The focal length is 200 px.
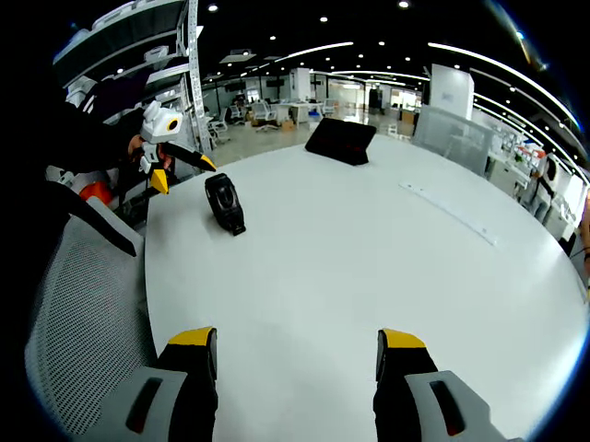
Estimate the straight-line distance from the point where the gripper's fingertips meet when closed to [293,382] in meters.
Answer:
0.084

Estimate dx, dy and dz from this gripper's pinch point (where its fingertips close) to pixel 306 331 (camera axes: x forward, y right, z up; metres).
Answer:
(0.065, 0.007, -0.042)

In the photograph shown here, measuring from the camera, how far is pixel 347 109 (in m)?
4.515

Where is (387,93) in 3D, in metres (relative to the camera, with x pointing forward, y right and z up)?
(4.112, 2.643, 4.088)

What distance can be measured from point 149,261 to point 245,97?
6060mm

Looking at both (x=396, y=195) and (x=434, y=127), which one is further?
(x=434, y=127)

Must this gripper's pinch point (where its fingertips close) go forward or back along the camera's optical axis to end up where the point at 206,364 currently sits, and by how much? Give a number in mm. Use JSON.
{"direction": "back", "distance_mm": 61}

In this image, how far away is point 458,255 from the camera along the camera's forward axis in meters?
0.247

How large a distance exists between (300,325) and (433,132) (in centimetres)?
119.0

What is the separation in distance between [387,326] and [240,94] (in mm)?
6241

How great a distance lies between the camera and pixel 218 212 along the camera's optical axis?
1.051ft

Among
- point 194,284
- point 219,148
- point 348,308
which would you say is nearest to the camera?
point 348,308

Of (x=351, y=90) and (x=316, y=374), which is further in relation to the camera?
(x=351, y=90)

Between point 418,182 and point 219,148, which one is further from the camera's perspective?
point 219,148

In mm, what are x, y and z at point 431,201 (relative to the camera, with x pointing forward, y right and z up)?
(367, 311, 76)

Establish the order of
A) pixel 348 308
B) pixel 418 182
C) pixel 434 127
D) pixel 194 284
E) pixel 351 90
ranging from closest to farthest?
pixel 348 308
pixel 194 284
pixel 418 182
pixel 434 127
pixel 351 90

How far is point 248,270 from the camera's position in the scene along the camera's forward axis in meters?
0.259

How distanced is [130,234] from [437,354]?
0.549 meters

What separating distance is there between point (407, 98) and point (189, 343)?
6.235 meters

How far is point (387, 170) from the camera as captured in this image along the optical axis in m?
0.484

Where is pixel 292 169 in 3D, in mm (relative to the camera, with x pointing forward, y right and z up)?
(494, -10, 169)

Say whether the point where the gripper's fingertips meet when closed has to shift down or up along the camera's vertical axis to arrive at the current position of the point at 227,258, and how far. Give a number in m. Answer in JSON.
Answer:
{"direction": "up", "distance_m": 0.026}

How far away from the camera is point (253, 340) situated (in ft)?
0.605

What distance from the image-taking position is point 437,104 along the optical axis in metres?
2.968

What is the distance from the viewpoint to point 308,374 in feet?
0.507

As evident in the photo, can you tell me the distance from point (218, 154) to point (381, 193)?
333.9 cm

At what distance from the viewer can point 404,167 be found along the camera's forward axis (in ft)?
1.677
